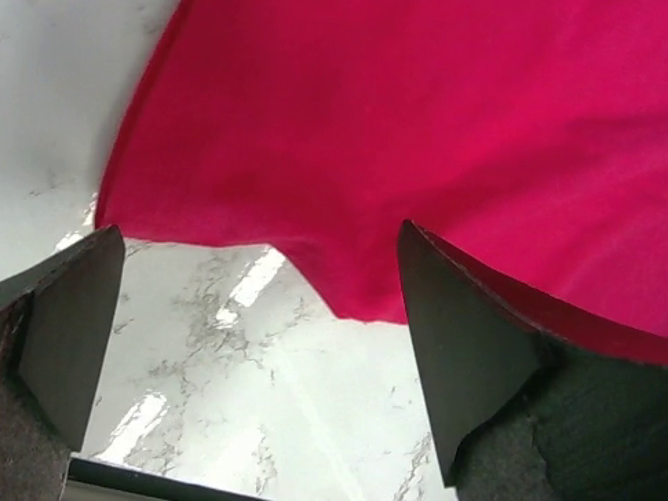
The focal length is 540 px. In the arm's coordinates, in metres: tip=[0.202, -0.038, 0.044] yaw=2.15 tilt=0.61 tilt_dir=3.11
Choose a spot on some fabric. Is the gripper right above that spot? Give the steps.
Fabric: pixel (437, 33)
Going straight down, the gripper lands at: (221, 195)
Gap right in the picture ≈ 0.078 m
Gap up in the picture ≈ 0.047 m
Picture right, in the arm's axes = (cos(yaw), sin(yaw)) = (cos(2.15), sin(2.15)) = (-0.547, 0.837)
Picture up, in the arm's axes = (-sin(yaw), cos(yaw)) = (-0.837, -0.547)
Move = gap right × picture right + gap up × picture up = 0.078 × (-0.547, 0.837) + 0.047 × (-0.837, -0.547) = (-0.082, 0.040) m
Target = tip + move = (0.202, -0.038) + (-0.082, 0.040) = (0.120, 0.002) m
Length of the move = √((-0.082)² + 0.040²) = 0.091 m
Lined up (within 0.02 m)? 0.091 ≥ 0.02, so no
